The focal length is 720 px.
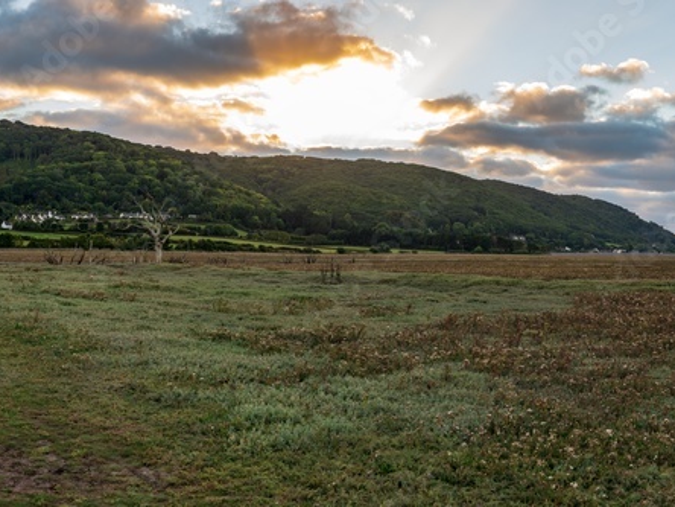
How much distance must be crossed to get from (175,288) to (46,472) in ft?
124

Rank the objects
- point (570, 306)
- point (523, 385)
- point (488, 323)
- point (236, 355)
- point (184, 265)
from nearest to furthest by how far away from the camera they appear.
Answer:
point (523, 385)
point (236, 355)
point (488, 323)
point (570, 306)
point (184, 265)

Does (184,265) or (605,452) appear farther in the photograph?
(184,265)

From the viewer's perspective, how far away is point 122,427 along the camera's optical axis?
547 inches

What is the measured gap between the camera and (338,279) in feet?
189

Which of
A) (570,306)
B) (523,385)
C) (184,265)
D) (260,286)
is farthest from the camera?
(184,265)

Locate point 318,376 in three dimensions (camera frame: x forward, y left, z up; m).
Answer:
(18.75, 0.53, -3.19)

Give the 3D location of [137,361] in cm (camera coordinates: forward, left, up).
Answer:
(2028, 575, -310)

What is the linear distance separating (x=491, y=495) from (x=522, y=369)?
961cm

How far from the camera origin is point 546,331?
2761 centimetres

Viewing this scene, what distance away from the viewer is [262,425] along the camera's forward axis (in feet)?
45.3

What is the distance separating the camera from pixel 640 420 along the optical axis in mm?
14367

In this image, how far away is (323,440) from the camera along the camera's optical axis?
42.3ft

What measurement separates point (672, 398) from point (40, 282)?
43594 millimetres

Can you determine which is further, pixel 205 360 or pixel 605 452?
pixel 205 360

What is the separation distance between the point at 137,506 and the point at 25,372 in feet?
35.2

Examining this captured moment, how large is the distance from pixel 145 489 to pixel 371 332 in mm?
17381

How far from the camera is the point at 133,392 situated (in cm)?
1687

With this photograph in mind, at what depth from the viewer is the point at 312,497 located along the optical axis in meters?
10.4

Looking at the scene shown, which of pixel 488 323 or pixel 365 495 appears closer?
pixel 365 495

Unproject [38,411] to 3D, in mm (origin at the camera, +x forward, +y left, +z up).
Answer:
(14900, 6382, -3383)

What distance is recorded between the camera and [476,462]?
38.5 ft

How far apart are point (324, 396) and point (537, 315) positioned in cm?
1852
